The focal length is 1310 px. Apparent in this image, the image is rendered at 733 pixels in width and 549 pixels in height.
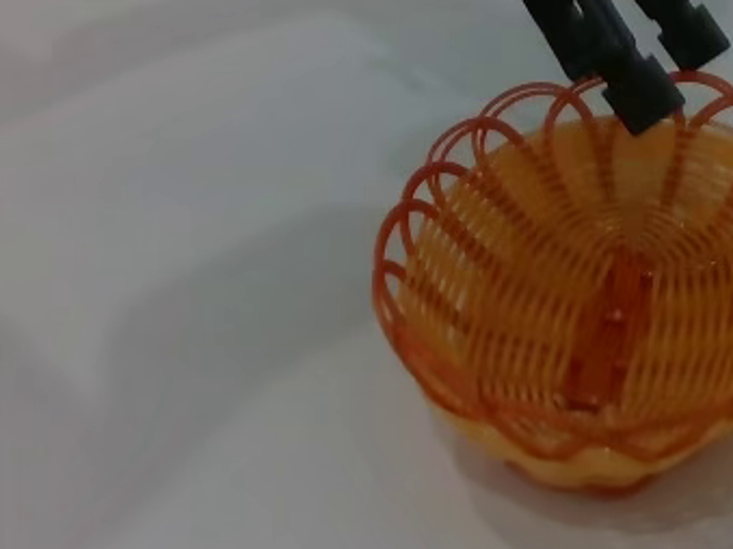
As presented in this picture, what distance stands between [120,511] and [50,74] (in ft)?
0.983

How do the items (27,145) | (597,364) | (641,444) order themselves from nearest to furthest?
1. (641,444)
2. (597,364)
3. (27,145)

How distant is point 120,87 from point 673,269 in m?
0.287

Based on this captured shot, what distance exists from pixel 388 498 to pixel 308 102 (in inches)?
9.57

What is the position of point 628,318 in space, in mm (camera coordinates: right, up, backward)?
(77, -13, -380)

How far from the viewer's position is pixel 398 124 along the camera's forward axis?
20.55 inches

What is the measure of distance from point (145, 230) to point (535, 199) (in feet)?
0.491

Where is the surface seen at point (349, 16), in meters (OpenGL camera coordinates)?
(-0.008, 0.122, -0.621)

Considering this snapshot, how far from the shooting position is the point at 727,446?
0.344 metres

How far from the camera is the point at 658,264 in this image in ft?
1.297

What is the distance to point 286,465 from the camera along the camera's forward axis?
1.188 ft

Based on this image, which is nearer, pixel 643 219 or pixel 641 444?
pixel 641 444

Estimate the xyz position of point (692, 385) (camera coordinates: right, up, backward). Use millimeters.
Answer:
(90, -31, -354)

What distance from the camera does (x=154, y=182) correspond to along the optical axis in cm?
50.7

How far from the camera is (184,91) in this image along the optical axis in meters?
0.571

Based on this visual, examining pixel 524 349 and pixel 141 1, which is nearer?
pixel 524 349

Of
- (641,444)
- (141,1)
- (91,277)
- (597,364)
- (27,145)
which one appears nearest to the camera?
(641,444)

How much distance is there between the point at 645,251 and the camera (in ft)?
1.309

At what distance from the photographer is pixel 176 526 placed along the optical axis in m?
0.349

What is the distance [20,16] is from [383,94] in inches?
8.66

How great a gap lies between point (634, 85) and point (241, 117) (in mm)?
214

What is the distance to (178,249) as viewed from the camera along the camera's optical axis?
1.523 ft

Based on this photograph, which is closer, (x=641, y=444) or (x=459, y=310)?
(x=641, y=444)
